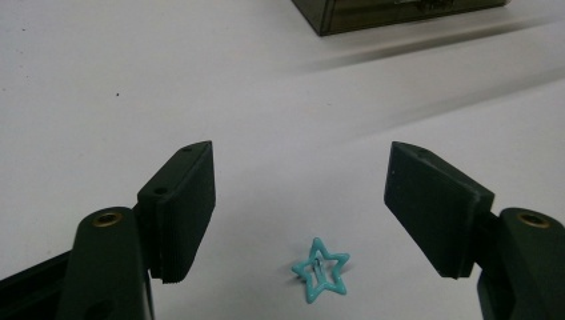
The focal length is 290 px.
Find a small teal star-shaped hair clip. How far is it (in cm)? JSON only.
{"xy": [320, 256], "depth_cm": 15.2}
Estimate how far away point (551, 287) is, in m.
0.05
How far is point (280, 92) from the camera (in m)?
0.22
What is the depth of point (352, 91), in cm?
22.4
